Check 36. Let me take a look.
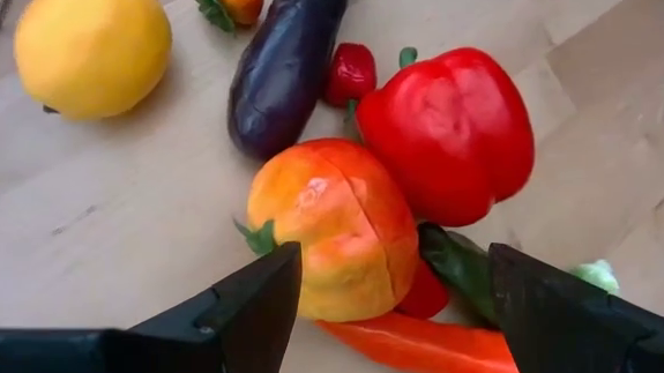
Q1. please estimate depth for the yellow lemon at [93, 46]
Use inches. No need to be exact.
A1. 6 in

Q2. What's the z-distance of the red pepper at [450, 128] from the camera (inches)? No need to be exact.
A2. 6 in

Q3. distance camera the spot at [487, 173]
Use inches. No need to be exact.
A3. 6 in

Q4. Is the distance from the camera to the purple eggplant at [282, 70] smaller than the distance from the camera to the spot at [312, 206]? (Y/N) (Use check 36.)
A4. N

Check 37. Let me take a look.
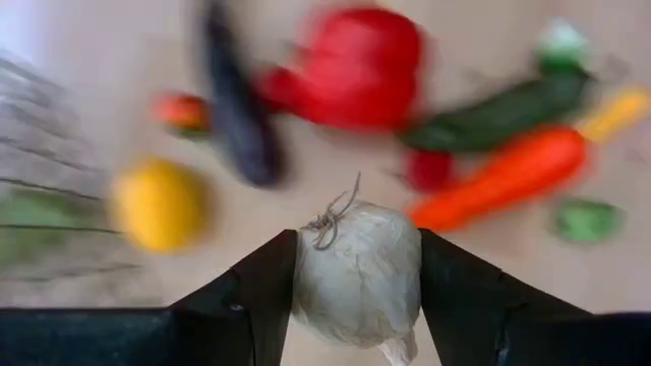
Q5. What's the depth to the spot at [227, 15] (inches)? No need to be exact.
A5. 10 in

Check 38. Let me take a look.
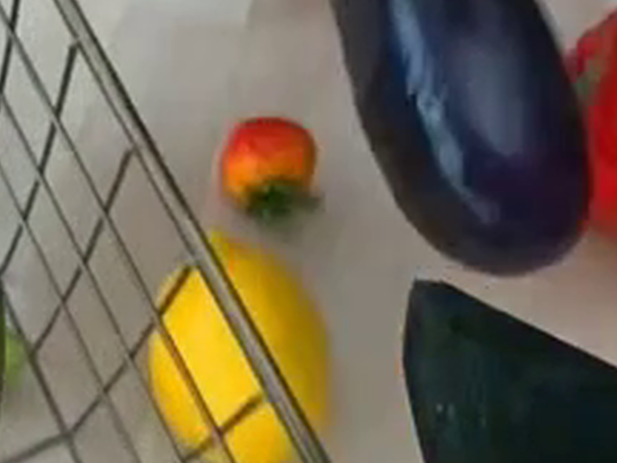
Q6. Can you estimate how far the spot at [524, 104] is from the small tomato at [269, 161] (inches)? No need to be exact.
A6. 5 in

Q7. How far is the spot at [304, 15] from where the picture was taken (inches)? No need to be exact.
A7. 14 in

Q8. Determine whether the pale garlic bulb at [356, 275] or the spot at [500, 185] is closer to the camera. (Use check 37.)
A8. The pale garlic bulb at [356, 275]

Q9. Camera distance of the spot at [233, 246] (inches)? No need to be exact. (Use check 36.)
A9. 8 in

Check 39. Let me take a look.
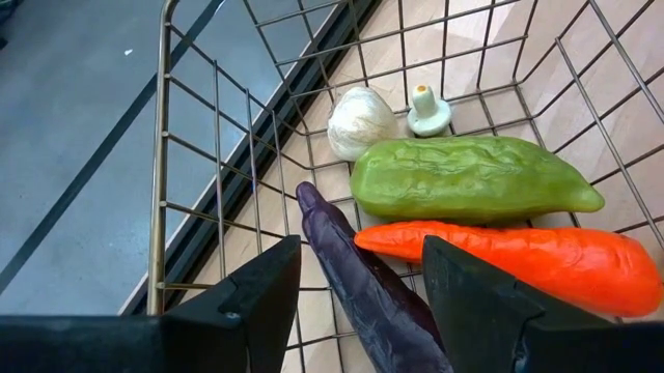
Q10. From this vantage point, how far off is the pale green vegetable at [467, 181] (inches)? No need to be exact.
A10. 7 in

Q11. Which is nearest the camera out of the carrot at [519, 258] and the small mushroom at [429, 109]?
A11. The carrot

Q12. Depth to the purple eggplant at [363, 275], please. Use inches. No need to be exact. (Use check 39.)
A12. 7 in

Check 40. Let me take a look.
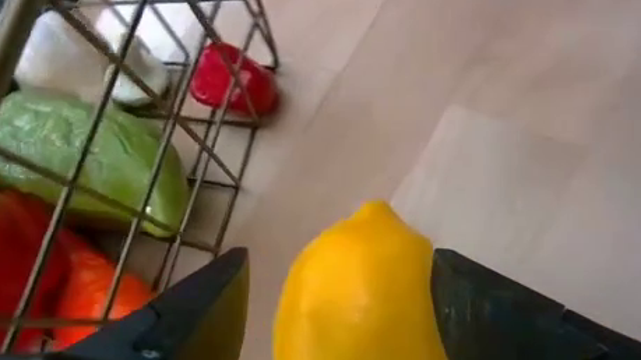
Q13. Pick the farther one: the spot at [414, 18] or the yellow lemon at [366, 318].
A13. The spot at [414, 18]

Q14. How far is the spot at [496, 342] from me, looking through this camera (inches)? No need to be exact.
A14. 3 in

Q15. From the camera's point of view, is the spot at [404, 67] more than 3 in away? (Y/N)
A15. Y

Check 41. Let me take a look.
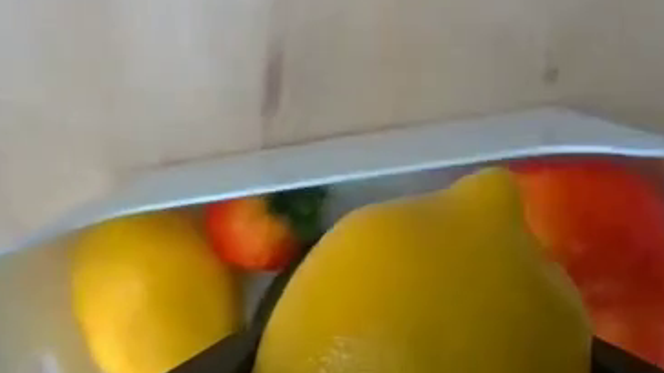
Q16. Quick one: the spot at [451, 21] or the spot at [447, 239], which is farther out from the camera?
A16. The spot at [451, 21]

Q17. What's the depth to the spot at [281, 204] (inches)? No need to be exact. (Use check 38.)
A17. 12 in

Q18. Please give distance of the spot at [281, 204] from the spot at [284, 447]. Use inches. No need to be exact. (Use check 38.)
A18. 3 in

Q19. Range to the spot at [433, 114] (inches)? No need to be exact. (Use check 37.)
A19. 10 in

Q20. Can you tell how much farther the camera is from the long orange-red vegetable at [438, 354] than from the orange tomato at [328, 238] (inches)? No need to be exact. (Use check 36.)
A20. 2 in

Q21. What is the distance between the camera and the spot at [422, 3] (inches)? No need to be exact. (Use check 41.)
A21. 7 in

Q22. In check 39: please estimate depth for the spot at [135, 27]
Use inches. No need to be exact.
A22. 60 in

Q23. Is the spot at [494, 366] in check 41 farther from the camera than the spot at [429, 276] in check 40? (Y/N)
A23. N

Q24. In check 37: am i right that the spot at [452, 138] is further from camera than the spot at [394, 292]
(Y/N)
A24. Y

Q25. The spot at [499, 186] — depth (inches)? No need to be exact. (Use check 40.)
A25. 6 in

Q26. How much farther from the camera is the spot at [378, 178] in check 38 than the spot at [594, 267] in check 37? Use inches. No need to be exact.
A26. 4 in

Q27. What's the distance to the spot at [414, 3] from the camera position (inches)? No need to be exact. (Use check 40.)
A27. 7 in

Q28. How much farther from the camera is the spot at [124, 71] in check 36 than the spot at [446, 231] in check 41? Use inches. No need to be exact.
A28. 3 in

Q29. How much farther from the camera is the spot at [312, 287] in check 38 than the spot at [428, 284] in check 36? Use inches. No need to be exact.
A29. 5 in

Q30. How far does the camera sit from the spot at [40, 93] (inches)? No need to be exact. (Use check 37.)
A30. 11 in

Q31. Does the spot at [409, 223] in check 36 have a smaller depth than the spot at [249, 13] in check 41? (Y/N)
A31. Y

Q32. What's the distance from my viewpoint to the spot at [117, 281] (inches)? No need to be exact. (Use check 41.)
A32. 6 in

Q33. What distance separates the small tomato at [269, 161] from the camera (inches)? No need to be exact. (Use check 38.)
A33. 12 in

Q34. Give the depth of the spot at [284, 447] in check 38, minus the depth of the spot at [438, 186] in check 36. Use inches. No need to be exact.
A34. 4 in

